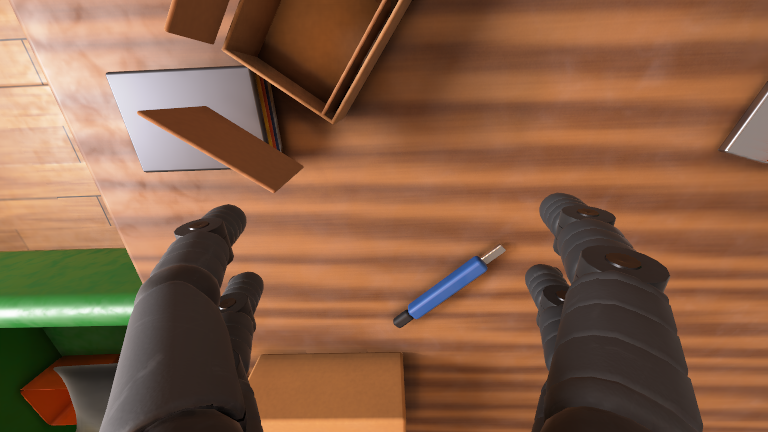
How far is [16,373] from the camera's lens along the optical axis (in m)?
0.818

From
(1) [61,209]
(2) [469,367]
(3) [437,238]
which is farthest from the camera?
(1) [61,209]

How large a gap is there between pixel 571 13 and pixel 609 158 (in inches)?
5.95

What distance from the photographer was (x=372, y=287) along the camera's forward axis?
379mm

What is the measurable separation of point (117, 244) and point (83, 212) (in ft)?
0.544

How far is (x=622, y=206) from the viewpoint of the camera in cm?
32.6

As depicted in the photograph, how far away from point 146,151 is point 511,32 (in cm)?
36.3

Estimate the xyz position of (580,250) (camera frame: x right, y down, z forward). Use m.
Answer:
(0.057, 0.010, 0.081)

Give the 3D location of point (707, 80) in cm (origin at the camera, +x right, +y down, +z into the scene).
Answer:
(31.5, -13.2, 27.3)

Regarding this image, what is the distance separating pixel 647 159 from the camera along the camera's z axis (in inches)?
11.98

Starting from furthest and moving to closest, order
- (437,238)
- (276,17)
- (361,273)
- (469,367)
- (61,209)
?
1. (61,209)
2. (469,367)
3. (361,273)
4. (437,238)
5. (276,17)

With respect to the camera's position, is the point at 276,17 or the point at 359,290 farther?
the point at 359,290

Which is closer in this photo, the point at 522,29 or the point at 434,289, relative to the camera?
the point at 522,29

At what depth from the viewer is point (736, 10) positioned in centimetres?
25.0

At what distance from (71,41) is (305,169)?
0.244m

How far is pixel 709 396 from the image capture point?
0.455 m

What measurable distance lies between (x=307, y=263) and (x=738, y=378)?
2.244 feet

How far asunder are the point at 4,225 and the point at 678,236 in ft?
6.792

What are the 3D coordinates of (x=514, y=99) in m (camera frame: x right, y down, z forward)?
(0.131, -0.117, 0.282)

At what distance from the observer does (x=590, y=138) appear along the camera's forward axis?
29.6 centimetres

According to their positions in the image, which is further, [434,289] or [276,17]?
[434,289]

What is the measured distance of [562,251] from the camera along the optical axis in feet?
0.300

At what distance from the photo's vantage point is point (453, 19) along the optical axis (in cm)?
25.6
